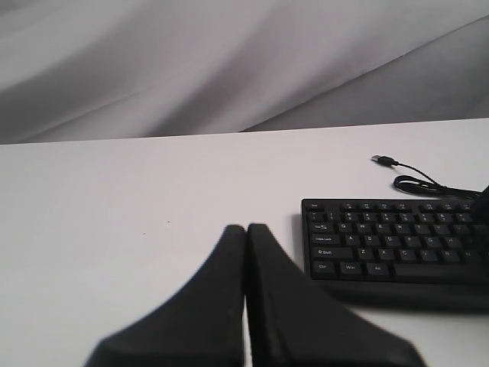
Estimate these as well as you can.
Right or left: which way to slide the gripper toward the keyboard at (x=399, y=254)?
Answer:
right
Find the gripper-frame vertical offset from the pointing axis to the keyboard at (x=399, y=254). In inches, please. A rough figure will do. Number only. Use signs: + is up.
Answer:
-5
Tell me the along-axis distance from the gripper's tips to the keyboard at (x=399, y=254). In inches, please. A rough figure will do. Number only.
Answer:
8
